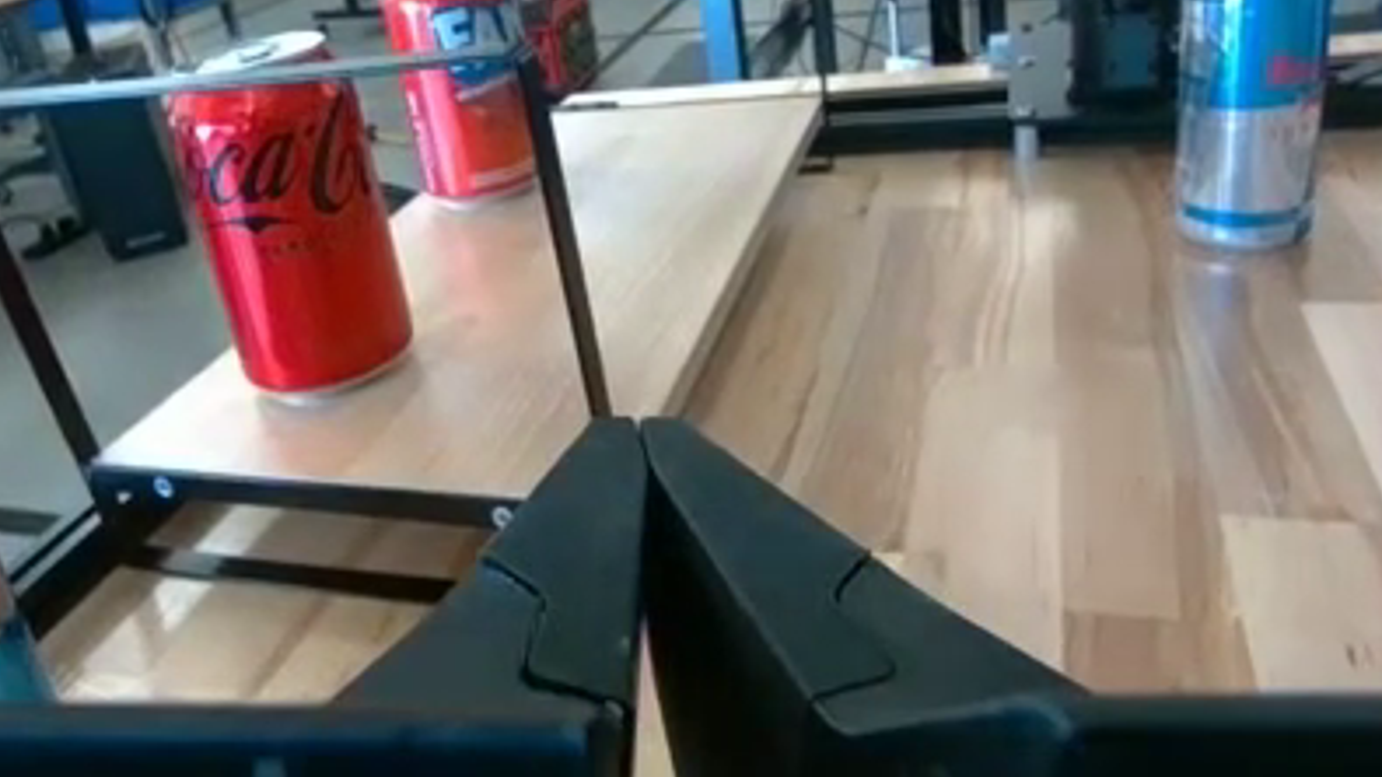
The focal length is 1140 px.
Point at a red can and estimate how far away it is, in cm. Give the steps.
Position in the image: (271, 141)
Endpoints: (258, 89), (333, 391)
Span in the image = sqrt((333 - 258)^2 + (391 - 89)^2) = 311 px
Physical span ≈ 11.1 cm
Depth = focal length * physical span / span in the image = 1140 * 11.1 / 311 = 40.7 cm
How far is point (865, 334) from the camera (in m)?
0.482
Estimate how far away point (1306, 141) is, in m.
0.465
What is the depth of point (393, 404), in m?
0.401
